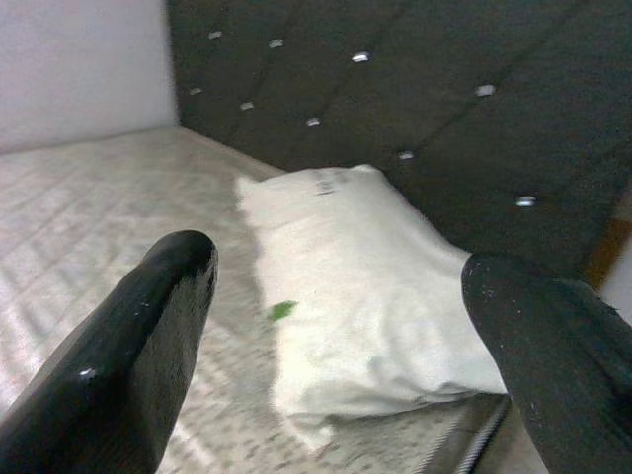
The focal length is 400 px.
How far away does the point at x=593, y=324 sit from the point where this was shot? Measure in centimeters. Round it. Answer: approximately 6 cm
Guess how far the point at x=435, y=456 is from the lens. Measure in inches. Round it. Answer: approximately 19 in
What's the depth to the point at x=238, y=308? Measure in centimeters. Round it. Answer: approximately 67 cm
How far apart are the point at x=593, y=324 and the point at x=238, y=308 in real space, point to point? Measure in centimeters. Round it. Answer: approximately 64 cm
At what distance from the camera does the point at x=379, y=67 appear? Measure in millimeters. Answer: approximately 857 mm
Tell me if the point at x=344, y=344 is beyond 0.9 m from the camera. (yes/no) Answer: no
